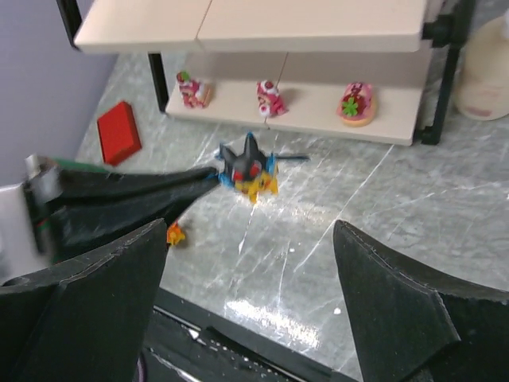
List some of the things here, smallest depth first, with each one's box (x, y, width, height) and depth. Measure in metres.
- two-tier wooden shelf: [60, 0, 415, 146], 0.302 m
- beige round container: [453, 10, 56, 110], 0.365 m
- orange toy figurine: [336, 82, 41, 45], 0.419 m
- pink toy figurine: [257, 80, 31, 37], 0.497 m
- orange toy figurine: [177, 71, 35, 37], 0.565 m
- red box: [97, 101, 45, 65], 0.671 m

